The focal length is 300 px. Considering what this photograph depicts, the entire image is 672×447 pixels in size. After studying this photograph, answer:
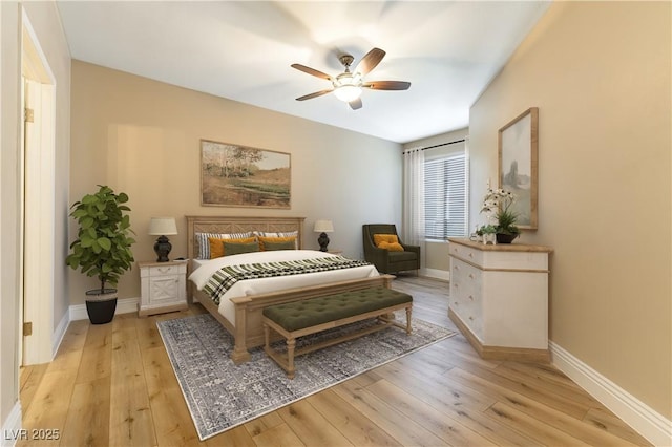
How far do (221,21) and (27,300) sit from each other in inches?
113

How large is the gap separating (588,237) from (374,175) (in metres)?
4.63

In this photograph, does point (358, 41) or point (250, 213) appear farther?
point (250, 213)

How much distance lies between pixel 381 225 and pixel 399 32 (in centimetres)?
407

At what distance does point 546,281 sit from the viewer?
2.48m

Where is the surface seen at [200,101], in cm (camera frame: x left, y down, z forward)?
(198, -178, 429)

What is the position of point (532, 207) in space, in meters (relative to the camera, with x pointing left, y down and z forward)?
(-1.86, -0.15, 2.79)

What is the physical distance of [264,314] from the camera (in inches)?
101

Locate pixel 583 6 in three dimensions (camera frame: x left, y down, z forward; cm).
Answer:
(-182, -160, 217)

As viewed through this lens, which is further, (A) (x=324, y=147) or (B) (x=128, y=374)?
(A) (x=324, y=147)

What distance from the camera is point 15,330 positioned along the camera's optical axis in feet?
5.32

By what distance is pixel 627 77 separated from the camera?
71.8 inches

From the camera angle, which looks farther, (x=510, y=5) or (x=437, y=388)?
(x=510, y=5)

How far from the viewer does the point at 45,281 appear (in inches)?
94.9

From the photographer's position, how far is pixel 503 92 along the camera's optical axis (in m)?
3.46

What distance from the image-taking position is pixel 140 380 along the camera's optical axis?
216 cm

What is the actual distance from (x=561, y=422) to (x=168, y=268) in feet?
13.1

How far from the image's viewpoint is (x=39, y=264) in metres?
2.40

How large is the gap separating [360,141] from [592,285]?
488cm

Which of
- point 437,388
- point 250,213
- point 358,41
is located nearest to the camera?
point 437,388

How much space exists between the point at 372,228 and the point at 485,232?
354 centimetres

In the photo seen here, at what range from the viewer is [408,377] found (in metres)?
2.25

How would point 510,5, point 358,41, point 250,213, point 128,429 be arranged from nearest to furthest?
1. point 128,429
2. point 510,5
3. point 358,41
4. point 250,213
